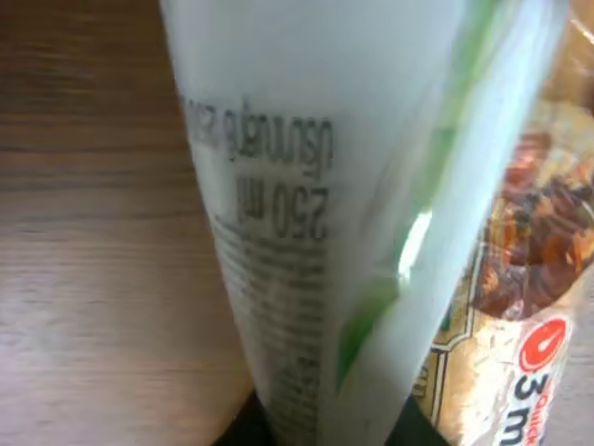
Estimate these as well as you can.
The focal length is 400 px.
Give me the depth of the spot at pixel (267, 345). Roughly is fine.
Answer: The camera is 7 cm from the spot at pixel (267, 345).
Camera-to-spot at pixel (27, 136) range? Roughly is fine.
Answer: 12 cm, roughly.
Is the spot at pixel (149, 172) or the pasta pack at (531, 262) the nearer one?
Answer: The pasta pack at (531, 262) is closer.
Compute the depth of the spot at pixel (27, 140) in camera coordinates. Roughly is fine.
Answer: Roughly 12 cm from the viewpoint.
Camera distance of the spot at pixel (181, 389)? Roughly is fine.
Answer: Roughly 16 cm.
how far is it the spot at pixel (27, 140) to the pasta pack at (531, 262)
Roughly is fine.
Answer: It comes to 14 cm.
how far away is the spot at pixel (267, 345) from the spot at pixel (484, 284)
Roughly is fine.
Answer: 6 cm or so.
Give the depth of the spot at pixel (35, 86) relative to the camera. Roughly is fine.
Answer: The camera is 11 cm from the spot at pixel (35, 86).
